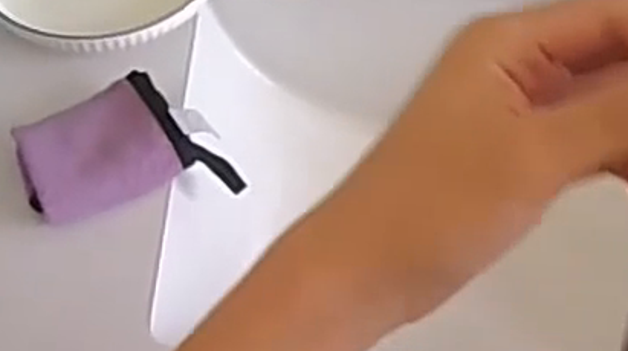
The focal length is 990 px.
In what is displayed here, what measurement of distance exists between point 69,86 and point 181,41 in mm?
85

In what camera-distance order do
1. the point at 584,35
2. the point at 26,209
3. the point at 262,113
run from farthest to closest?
the point at 262,113, the point at 26,209, the point at 584,35

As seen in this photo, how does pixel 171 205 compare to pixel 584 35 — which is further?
pixel 171 205

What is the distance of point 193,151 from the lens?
25.15 inches

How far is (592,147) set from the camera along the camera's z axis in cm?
27.0

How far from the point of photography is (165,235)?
0.631 m

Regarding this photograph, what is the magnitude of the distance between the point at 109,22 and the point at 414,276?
452 millimetres

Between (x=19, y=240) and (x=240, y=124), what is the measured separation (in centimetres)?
18.6

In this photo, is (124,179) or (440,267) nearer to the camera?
(440,267)

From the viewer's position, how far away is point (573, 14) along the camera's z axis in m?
0.286

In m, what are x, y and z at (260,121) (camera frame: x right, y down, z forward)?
(-0.039, -0.040, 0.726)

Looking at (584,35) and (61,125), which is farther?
(61,125)

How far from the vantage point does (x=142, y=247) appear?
614mm

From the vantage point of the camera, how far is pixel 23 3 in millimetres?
680

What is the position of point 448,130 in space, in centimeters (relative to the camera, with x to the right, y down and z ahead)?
(3.8, -1.3, 28.3)

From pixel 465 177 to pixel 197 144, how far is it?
15.04 inches

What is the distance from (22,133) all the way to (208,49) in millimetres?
165

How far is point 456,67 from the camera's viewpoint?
0.292 metres

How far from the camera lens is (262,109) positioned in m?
0.735

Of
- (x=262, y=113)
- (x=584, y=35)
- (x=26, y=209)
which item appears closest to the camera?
(x=584, y=35)

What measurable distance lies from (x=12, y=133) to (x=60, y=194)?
5.9 cm

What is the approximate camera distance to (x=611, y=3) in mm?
281

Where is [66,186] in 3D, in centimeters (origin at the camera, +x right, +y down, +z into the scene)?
(-15.2, 0.7, 60.7)
